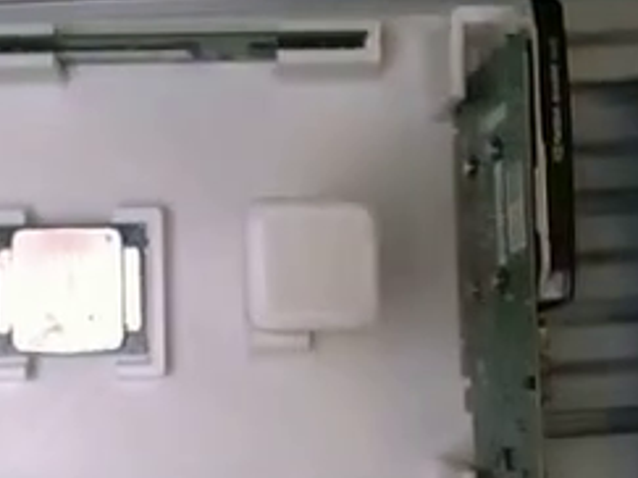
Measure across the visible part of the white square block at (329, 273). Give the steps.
Physical size ≈ 2.8 cm
Edge pixels: (248, 273), (376, 273)
Size in the image = 376 − 248 = 128 px
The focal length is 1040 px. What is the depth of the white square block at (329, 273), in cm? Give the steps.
Depth = focal length × physical size ÷ size in the image = 1040 × 2.8 ÷ 128 = 22.8 cm
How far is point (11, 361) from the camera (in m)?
0.354
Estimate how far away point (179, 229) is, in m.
0.364
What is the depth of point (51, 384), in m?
0.363
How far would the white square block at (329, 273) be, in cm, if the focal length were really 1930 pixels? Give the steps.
Depth = focal length × physical size ÷ size in the image = 1930 × 2.8 ÷ 128 = 42.2 cm
